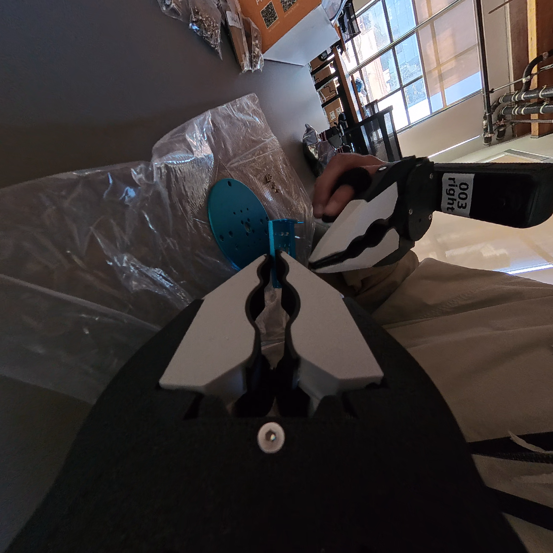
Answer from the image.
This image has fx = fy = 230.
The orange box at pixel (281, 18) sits 264 millimetres from the camera.
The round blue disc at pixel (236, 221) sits 178 millimetres from the camera.
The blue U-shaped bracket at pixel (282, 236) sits 151 millimetres from the camera.
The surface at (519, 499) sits 207 millimetres from the camera.
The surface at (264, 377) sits 164 millimetres from the camera.
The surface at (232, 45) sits 241 millimetres from the camera.
